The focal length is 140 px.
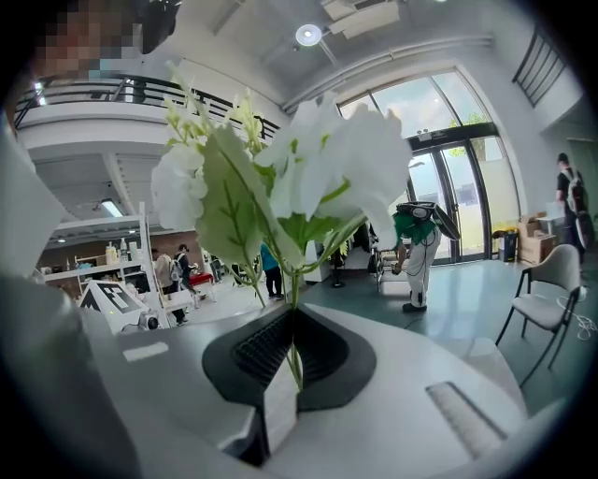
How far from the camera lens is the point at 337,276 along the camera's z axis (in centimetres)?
267.9

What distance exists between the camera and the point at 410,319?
1.18 metres

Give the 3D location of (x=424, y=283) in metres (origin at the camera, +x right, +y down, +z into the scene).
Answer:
(1.398, 0.499, 1.206)

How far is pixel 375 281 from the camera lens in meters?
2.39

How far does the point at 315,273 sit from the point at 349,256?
2.714 ft

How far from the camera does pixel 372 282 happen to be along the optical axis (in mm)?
2376

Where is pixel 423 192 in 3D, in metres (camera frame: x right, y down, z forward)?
(2.506, -0.895, 2.186)

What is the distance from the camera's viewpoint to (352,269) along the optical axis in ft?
10.02

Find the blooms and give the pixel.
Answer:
[318, 165]

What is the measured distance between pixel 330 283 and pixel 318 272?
357 mm

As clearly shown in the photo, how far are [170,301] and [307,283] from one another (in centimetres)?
276.6

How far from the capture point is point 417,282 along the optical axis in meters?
1.26

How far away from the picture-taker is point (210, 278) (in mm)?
3293

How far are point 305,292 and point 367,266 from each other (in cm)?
135.6

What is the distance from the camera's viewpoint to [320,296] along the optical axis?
234.9 cm
